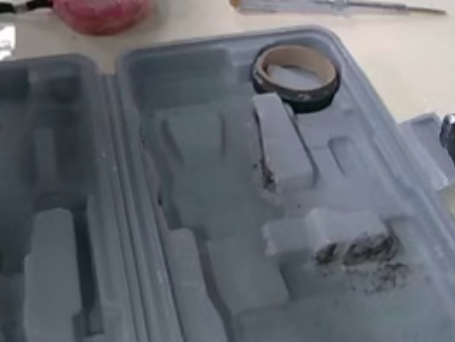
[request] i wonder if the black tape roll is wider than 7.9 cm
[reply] no
